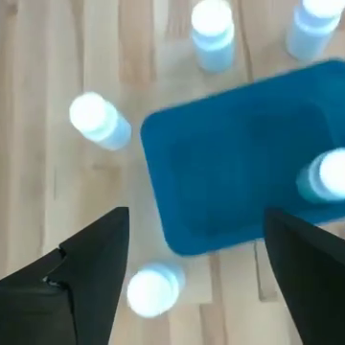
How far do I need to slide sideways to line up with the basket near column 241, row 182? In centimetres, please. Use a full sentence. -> In the left-right direction, the basket near column 241, row 182 is displaced from the claw by 5.8 centimetres right.
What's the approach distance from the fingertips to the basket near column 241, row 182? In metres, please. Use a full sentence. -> Measured along the approach axis, the fingertips are short of the basket near column 241, row 182 by 0.197 metres.
